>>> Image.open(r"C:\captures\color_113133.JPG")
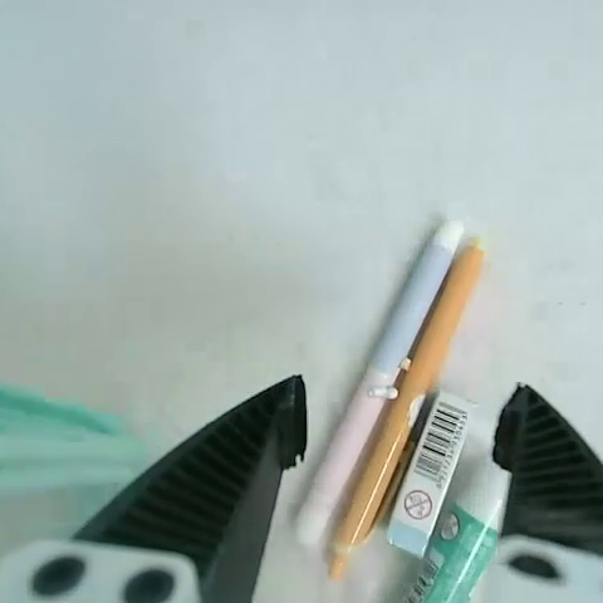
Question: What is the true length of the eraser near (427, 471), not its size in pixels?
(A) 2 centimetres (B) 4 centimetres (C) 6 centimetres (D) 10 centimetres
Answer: C

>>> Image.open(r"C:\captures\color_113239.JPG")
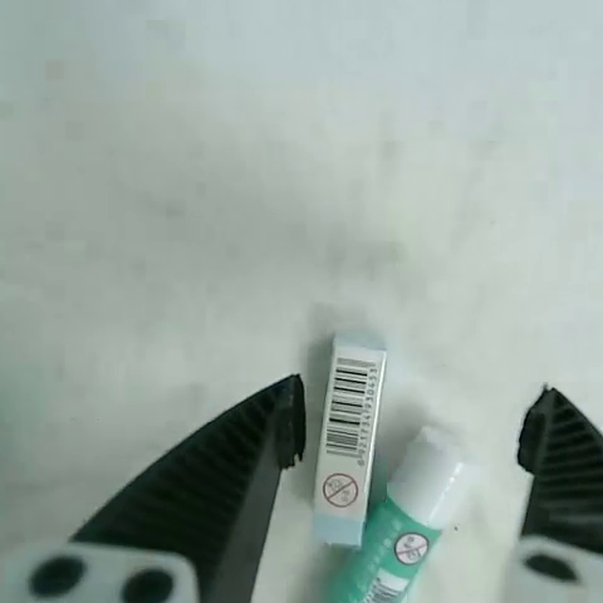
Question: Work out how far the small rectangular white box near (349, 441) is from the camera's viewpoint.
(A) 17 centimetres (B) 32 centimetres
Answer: A

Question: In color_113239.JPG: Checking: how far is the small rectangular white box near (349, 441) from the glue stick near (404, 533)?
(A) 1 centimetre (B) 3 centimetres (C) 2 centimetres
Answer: B

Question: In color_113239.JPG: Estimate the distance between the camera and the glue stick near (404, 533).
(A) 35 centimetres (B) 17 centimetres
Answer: B

